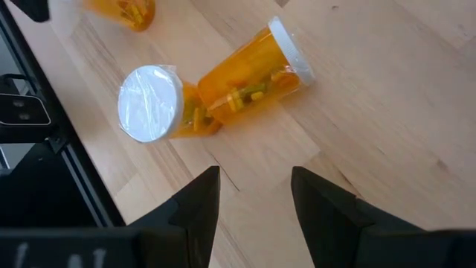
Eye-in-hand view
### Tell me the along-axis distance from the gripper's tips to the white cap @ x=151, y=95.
3.8cm

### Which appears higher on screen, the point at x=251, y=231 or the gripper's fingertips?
the gripper's fingertips

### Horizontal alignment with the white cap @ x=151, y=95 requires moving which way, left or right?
left

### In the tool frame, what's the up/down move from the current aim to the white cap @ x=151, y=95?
2.8cm up

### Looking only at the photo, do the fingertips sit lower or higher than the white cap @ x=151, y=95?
lower

